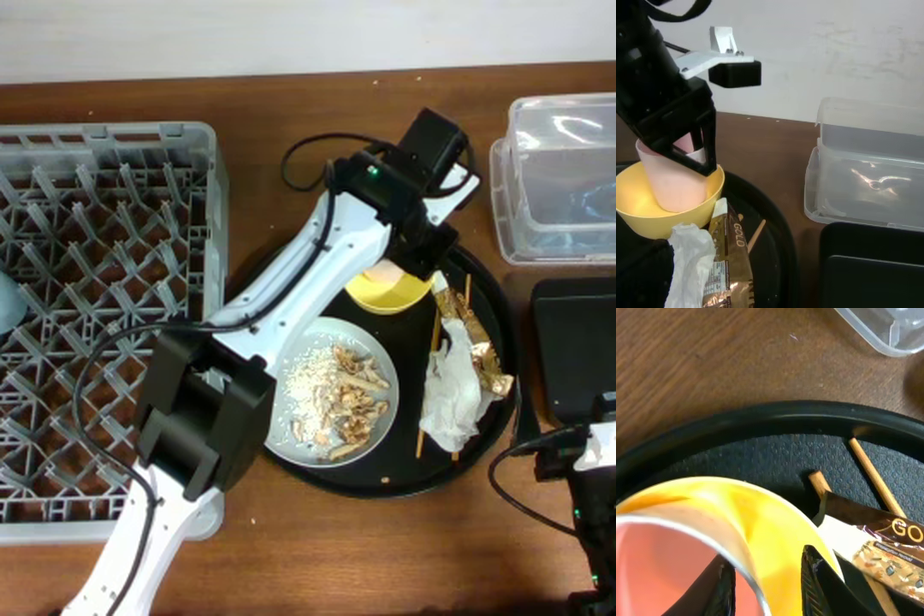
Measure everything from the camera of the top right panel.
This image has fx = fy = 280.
What lateral offset separates the yellow bowl at x=627, y=201 from the gripper's fingertips? In millimetres, please.

Left 201 mm.

What lateral offset separates the pink cup at x=670, y=185 from the gripper's fingertips? In millimetres, please.

Left 143 mm.

Robot, how far forward along the gripper's axis is the yellow bowl at x=627, y=201 from your fingertips? In millimetres, please.

187 mm.

